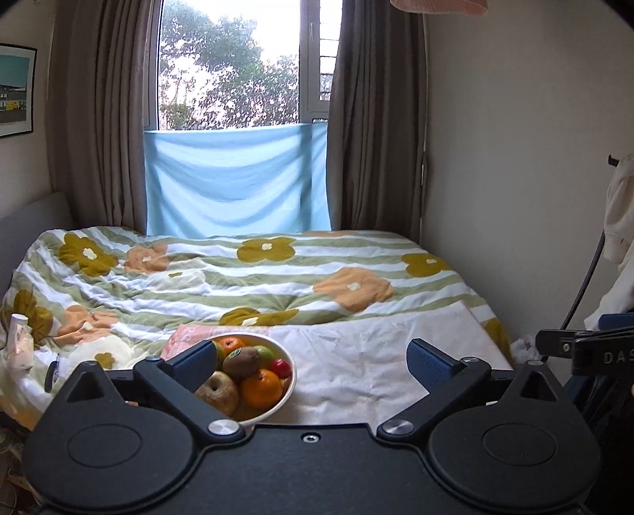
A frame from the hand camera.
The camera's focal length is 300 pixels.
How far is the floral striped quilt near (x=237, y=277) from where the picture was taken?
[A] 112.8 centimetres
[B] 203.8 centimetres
[A]
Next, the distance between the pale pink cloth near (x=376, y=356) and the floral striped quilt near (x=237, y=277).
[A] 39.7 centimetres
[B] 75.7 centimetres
[B]
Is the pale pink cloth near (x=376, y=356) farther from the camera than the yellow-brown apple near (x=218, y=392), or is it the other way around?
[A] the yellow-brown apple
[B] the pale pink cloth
[B]
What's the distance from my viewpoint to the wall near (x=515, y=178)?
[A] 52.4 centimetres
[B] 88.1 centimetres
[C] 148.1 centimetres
[B]
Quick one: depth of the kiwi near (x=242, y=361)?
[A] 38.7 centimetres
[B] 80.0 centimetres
[A]
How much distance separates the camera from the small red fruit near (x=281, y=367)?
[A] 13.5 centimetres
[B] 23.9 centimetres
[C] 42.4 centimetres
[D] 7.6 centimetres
[C]
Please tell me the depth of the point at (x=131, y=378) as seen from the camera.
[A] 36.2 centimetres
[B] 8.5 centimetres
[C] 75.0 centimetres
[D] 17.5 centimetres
[B]
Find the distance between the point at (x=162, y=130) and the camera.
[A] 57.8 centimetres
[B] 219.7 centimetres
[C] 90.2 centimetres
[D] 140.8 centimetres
[D]
